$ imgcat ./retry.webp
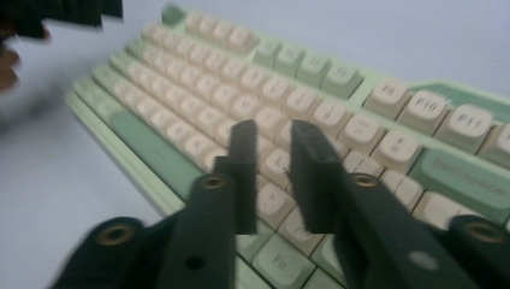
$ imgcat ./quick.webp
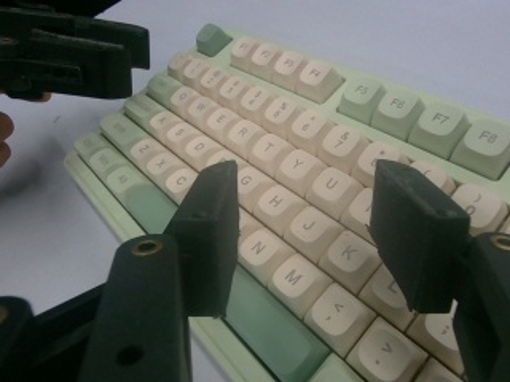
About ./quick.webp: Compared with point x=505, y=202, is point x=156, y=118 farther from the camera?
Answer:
Yes.
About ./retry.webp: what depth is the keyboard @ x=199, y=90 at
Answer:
I'd say 0.181 m.
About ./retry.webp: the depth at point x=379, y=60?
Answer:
Approximately 0.206 m.
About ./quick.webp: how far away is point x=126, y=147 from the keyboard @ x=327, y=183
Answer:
approx 0.118 m
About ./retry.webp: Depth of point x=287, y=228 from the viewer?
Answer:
It's roughly 0.115 m from the lens.
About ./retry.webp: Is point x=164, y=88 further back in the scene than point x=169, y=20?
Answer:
No.
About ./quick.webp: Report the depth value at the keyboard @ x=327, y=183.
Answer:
The keyboard @ x=327, y=183 sits about 0.138 m away.
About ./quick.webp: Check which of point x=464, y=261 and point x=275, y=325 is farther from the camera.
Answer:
Point x=275, y=325 is further away.
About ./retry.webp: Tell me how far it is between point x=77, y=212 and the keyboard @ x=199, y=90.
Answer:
Straight line: 0.120 m.
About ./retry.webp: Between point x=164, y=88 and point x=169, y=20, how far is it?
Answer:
Estimated: 0.091 m.
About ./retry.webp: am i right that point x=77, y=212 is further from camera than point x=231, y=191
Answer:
Yes.
